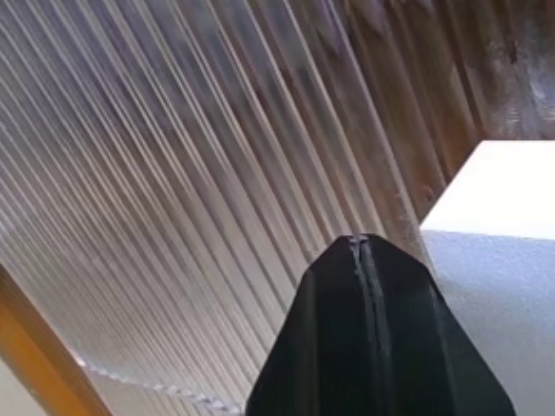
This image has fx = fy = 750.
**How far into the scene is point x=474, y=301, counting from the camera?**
9.2 cm

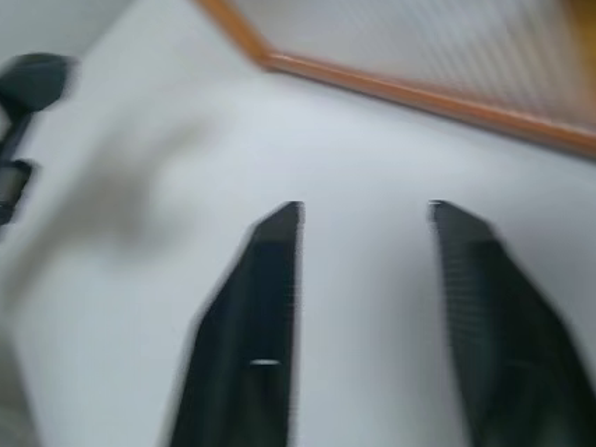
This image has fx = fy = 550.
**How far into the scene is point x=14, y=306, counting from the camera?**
43.8 cm

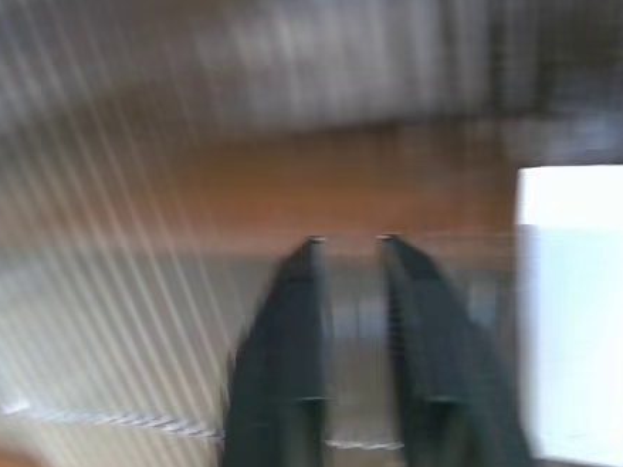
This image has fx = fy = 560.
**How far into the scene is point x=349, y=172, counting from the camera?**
12.8 cm

